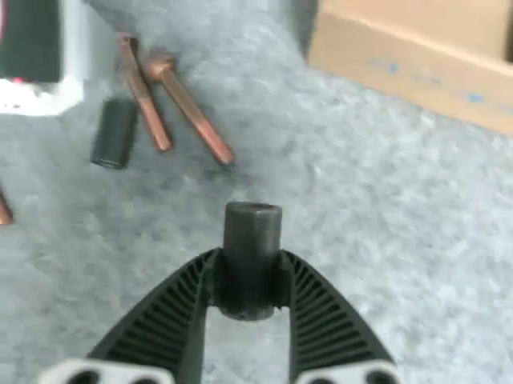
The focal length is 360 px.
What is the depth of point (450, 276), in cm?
19.1
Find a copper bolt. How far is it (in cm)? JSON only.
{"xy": [159, 66], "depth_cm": 20.0}
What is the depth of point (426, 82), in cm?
18.7
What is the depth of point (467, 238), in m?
0.20
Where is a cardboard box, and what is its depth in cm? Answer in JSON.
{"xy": [437, 54], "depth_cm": 16.4}
